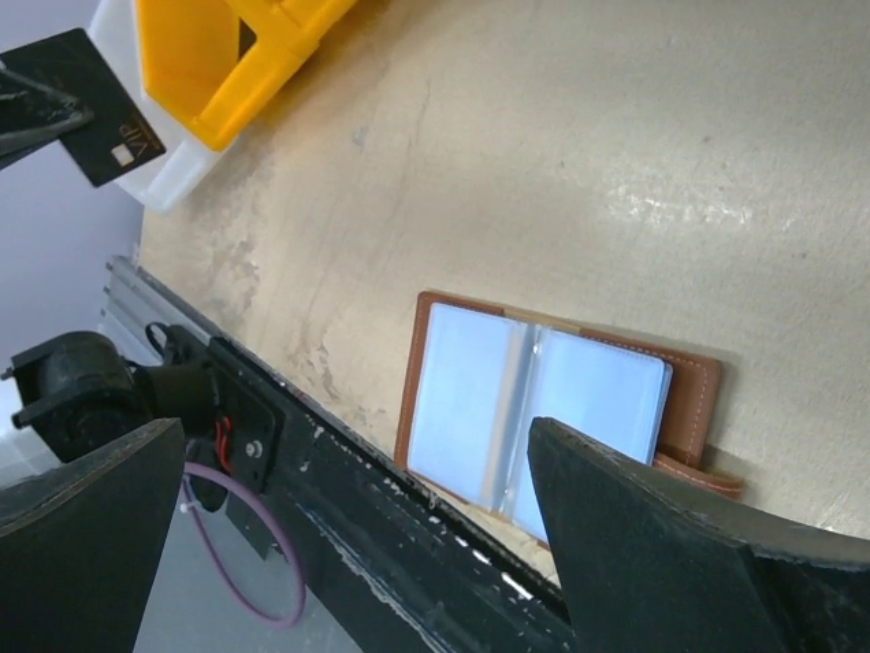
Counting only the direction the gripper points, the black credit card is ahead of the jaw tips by 23cm.
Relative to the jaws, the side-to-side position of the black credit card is 14cm left.
